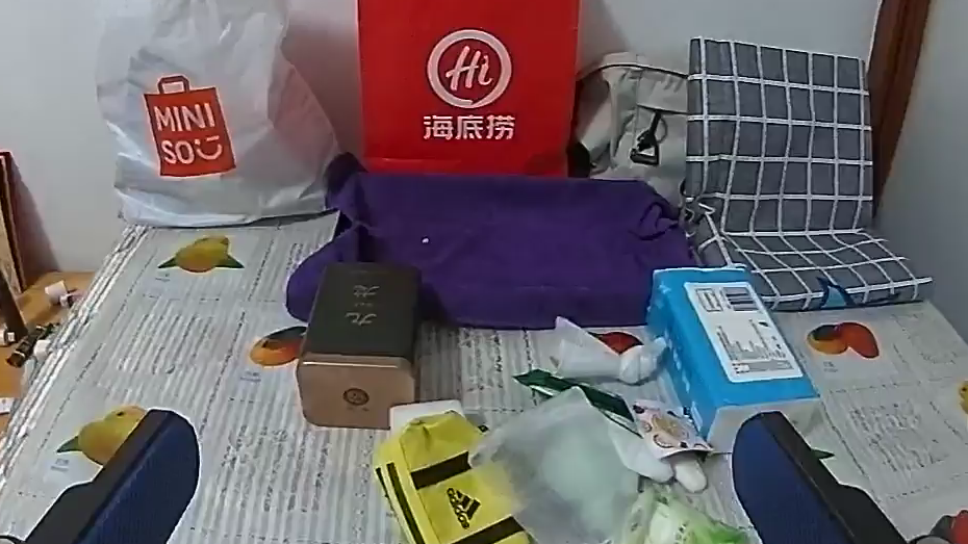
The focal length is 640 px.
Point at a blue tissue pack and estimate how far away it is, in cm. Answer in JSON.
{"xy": [735, 367], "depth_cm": 42.1}
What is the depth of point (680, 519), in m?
0.344
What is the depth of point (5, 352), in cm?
68.8
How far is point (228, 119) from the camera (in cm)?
56.5
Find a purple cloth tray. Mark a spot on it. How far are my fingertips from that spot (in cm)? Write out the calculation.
Where the fingertips would meet: pixel (466, 400), depth ~ 13.1 cm
Purple cloth tray: pixel (504, 250), depth ~ 63.7 cm
Ahead = object depth - fingertip depth = 63.7 - 13.1 = 50.6 cm
Right of the fingertips ~ 3.7 cm
Down from the fingertips ~ -1.9 cm
Distance = sqrt(ahead**2 + right**2 + down**2) = sqrt(50.6**2 + 3.7**2 + (-1.9)**2) = 50.8 cm
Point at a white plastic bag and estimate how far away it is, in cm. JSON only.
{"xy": [220, 133], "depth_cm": 57.2}
